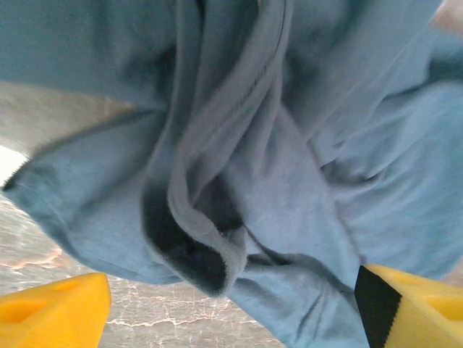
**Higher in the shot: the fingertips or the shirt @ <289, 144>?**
the shirt @ <289, 144>

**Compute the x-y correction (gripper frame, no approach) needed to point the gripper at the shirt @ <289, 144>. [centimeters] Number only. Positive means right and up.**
+3.1, +2.0

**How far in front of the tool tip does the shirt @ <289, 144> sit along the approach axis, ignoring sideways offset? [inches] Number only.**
3.0

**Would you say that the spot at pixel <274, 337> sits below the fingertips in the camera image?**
yes

